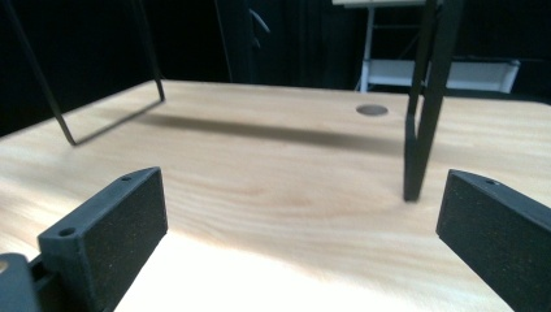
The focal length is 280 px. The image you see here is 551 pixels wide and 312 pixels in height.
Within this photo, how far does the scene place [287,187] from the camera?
322 millimetres

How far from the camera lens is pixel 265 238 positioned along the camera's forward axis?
0.259m

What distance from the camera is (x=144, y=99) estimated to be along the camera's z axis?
662mm

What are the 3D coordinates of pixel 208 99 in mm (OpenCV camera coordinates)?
(-145, -127, 622)

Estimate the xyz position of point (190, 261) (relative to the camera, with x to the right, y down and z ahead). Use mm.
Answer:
(-72, 90, 242)

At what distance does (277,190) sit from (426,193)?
0.160 m

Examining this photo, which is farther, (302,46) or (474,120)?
(302,46)

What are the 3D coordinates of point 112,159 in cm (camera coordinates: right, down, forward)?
(-23.9, 0.3, 41.5)

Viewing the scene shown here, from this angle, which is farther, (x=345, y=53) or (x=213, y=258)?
(x=345, y=53)

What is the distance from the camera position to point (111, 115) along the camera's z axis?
58.3cm

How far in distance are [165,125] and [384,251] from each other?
0.422 metres

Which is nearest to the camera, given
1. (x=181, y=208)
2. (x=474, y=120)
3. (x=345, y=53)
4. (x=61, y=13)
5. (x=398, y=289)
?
(x=398, y=289)

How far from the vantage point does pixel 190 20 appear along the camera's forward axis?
1253 mm

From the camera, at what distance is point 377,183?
31.7cm

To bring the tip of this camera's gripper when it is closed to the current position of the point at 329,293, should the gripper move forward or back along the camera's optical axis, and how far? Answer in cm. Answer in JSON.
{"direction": "forward", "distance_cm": 9.5}

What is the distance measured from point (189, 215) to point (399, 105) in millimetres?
425

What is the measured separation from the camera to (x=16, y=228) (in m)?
0.297

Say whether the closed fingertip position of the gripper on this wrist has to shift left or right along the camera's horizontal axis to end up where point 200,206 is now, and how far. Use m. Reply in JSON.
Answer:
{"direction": "left", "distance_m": 0.089}

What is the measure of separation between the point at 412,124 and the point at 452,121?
0.064m

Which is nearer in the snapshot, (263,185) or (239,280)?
(239,280)

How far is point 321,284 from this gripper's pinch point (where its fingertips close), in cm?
13.8

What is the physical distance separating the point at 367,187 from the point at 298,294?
0.492 feet

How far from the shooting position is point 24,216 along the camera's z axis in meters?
0.314

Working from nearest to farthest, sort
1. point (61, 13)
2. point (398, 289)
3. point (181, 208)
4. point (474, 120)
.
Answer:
1. point (398, 289)
2. point (181, 208)
3. point (474, 120)
4. point (61, 13)

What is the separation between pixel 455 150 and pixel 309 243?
249 mm

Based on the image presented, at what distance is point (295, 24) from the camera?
2.227 metres

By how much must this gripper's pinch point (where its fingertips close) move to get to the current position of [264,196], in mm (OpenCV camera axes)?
(-20, 36, 199)
